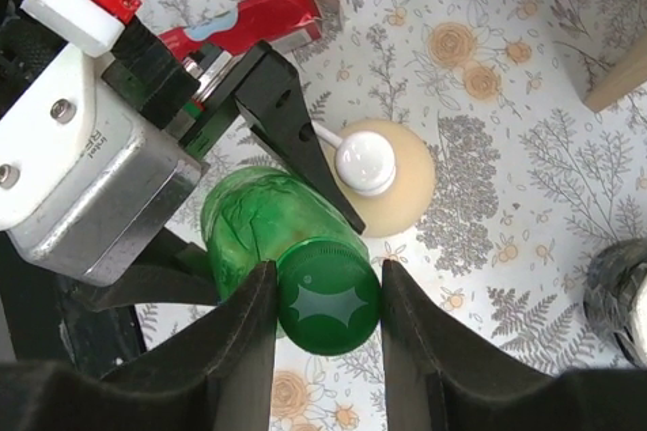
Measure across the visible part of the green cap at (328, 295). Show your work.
Real size: about 3.0 cm
Edge pixels: (328, 239), (328, 354)
Apparent size = 354 - 239 = 115 px
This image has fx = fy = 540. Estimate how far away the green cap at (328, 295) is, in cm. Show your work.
Distance from the camera = focal length * real size / apparent size = 540 * 3.0 / 115 = 14.1 cm
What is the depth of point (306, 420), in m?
0.448
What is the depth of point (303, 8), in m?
0.416
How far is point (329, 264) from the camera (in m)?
0.138
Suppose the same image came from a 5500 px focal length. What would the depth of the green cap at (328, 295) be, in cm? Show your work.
Distance from the camera = focal length * real size / apparent size = 5500 * 3.0 / 115 = 143.5 cm
